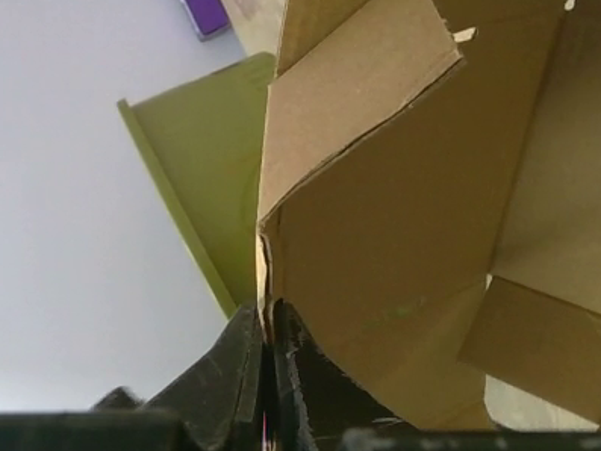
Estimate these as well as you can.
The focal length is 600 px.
measured depth of the point at column 423, row 115 (centimetres) = 18.4
the point at column 362, row 267 distance from viewpoint (centimetres) = 19.0
the point at column 88, row 176 or the point at column 217, row 418 farther away = point at column 88, row 176
farther of the point at column 407, row 59 and the point at column 457, row 133 = point at column 457, row 133
the point at column 444, row 205 depth from viewpoint (centimetres) = 21.1
Distance (the point at column 407, row 59, the point at column 423, row 115) (centimetres) = 7.1
the point at column 444, row 205 distance from the point at column 217, row 418 (centimetres) = 15.1
